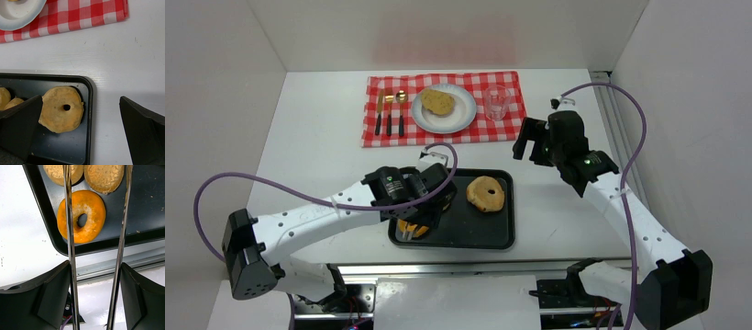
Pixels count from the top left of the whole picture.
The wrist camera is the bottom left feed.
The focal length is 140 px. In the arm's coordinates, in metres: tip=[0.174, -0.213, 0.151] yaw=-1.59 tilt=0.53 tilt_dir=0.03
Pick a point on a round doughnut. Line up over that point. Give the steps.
Round doughnut: pixel (90, 216)
Going straight down, the gripper lands at: (99, 233)
Error right in the picture ≈ -0.016 m
Error up in the picture ≈ 0.039 m
Picture right, in the arm's axes = (cos(yaw), sin(yaw)) = (cos(-1.59), sin(-1.59)) = (-0.019, -1.000)
Picture up, in the arm's axes = (-sin(yaw), cos(yaw)) = (1.000, -0.019)
Move = error right × picture right + error up × picture up = -0.016 × (-0.019, -1.000) + 0.039 × (1.000, -0.019) = (0.039, 0.015) m
Goal = tip + move = (0.174, -0.213) + (0.039, 0.015) = (0.213, -0.198) m
Distance to move = √(0.039² + 0.015²) = 0.042 m
Already lined up (within 0.02 m)? 0.042 ≥ 0.02, so no
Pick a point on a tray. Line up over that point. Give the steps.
Tray: pixel (162, 199)
Going straight down, the gripper lands at: (99, 233)
Error right in the picture ≈ 0.116 m
Error up in the picture ≈ 0.068 m
Picture right, in the arm's axes = (cos(yaw), sin(yaw)) = (cos(-1.59), sin(-1.59)) = (-0.019, -1.000)
Picture up, in the arm's axes = (-sin(yaw), cos(yaw)) = (1.000, -0.019)
Move = error right × picture right + error up × picture up = 0.116 × (-0.019, -1.000) + 0.068 × (1.000, -0.019) = (0.066, -0.117) m
Goal = tip + move = (0.174, -0.213) + (0.066, -0.117) = (0.240, -0.330) m
Distance to move = √(0.066² + (-0.117)²) = 0.134 m
Already lined up (within 0.02 m)? 0.134 ≥ 0.02, so no
